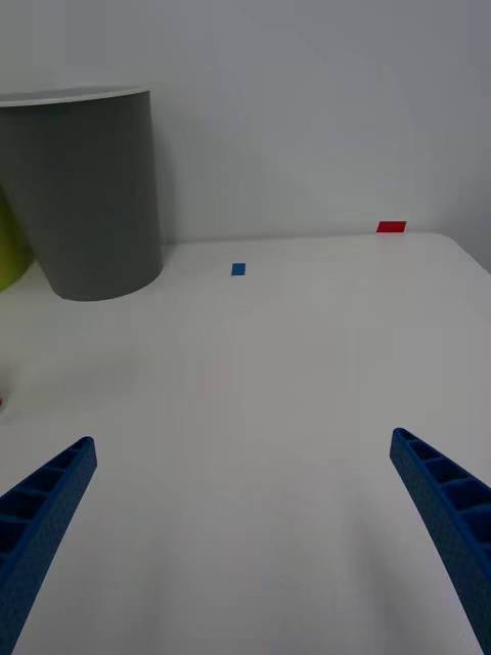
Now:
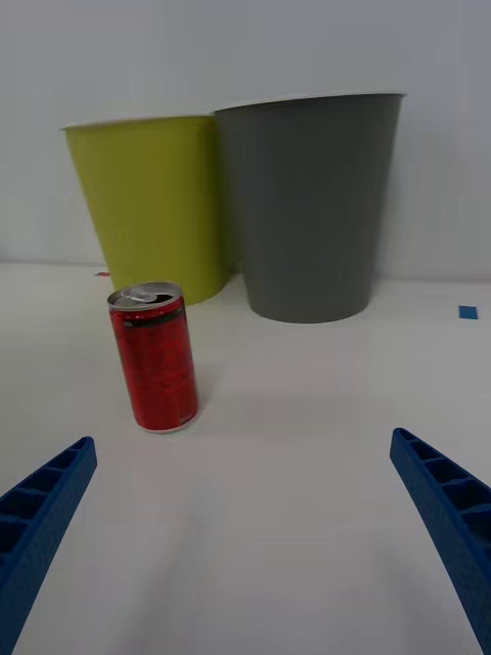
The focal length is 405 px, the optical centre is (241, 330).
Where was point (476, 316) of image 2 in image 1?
[243, 272]
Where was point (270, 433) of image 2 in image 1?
[70, 406]
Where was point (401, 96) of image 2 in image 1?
[148, 93]
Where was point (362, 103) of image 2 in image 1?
[107, 106]
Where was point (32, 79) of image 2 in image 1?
out of view
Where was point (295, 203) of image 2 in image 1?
[67, 196]
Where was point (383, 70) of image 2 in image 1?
[137, 54]
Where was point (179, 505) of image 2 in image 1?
out of view
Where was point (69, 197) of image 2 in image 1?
out of view
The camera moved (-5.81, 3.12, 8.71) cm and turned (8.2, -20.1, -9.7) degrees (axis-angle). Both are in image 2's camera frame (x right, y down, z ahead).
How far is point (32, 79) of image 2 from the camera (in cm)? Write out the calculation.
Match in image 1: out of view, so can't triangulate
Estimated depth ≈ 64.2 cm
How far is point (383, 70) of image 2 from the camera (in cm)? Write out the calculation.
Match in image 1: (137, 54)
Lens distortion: too large to triangulate
Estimated depth ≈ 47.6 cm
